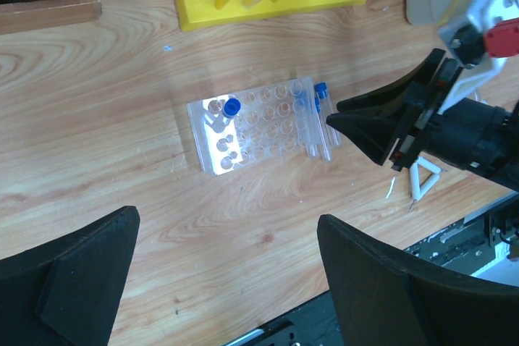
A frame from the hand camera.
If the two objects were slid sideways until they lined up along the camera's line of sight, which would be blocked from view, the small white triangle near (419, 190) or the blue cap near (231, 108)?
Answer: the small white triangle
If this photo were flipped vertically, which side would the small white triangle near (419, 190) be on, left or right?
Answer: right
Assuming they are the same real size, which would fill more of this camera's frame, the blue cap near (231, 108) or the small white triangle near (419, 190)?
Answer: the blue cap
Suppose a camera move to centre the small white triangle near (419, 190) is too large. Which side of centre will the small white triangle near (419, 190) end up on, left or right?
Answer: left
